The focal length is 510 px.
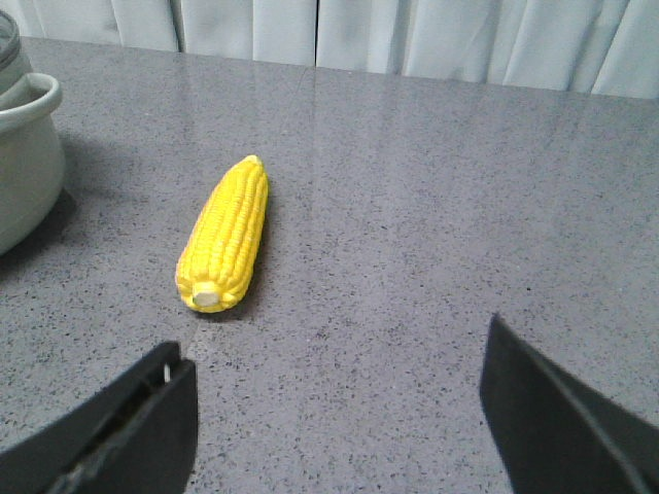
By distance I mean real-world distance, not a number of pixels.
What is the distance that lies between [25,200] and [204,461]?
0.229 metres

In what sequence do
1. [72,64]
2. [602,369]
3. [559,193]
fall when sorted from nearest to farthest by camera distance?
1. [602,369]
2. [559,193]
3. [72,64]

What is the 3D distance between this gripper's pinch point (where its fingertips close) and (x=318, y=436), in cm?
19.1

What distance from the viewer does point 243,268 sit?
34.0 centimetres

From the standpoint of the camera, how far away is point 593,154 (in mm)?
570

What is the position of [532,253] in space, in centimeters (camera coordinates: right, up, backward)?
(17.3, -1.6, -42.8)

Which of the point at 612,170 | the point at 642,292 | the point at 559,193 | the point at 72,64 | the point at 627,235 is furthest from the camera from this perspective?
the point at 72,64

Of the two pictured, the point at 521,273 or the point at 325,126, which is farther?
the point at 325,126

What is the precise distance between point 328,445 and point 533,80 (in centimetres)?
60.9

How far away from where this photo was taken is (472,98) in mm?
674

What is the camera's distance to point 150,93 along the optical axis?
0.628m

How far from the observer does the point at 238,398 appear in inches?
11.99

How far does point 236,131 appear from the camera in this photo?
1.861ft

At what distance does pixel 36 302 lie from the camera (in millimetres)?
354

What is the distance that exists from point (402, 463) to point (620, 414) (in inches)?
8.78

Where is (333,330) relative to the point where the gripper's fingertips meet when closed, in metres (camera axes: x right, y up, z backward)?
(0.002, -0.034, -0.233)

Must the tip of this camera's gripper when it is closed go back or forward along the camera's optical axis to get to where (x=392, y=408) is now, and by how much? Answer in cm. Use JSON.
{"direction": "forward", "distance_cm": 18.9}

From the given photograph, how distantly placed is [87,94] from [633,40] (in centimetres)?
69.0

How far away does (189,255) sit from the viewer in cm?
33.8

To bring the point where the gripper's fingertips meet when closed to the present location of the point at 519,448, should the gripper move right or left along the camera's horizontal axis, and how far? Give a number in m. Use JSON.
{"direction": "right", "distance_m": 0.033}

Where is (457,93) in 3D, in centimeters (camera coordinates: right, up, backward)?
(17.7, 19.1, -68.6)

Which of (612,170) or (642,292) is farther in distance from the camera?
(612,170)

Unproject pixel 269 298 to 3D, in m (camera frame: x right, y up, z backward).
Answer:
(-0.042, -0.047, -0.370)

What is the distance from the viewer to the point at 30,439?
0.251ft

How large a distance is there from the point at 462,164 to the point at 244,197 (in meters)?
0.258

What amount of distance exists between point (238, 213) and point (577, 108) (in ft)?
1.678
